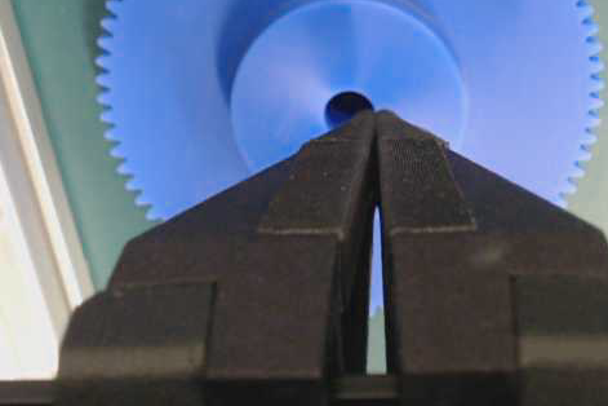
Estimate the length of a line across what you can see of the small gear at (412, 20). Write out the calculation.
Actual size ~ 12.0 cm
Opposite edges: (105, 32), (591, 14)
Size in the image = sqrt((591 - 105)**2 + (32 - 14)**2) = 486 px
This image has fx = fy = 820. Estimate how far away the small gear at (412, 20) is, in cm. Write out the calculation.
Depth = focal length * actual size / size in the image = 820 * 12.0 / 486 = 20.2 cm
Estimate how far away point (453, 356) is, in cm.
8.4
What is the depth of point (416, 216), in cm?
10.3
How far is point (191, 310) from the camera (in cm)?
8.8
